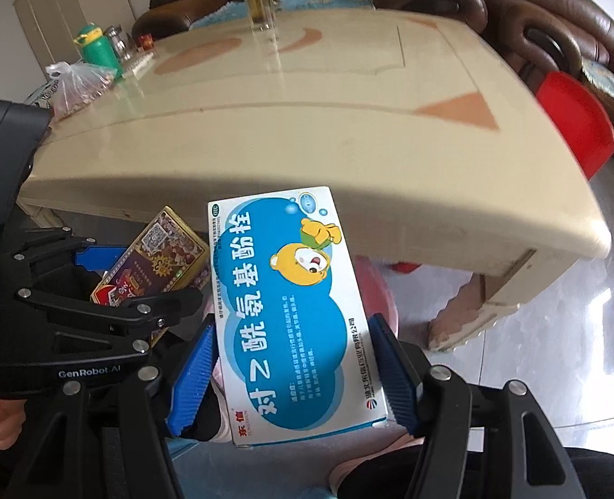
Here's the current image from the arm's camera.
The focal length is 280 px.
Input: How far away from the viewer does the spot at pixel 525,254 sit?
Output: ~21.4 centimetres
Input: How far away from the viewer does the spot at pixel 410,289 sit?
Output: ~62.0 centimetres
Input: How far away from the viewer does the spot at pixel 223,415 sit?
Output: ~44.9 centimetres
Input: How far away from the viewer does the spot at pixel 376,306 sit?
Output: ~37.9 centimetres
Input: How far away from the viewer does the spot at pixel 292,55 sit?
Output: ~36.5 centimetres
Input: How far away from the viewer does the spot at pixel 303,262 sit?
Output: ~11.6 centimetres
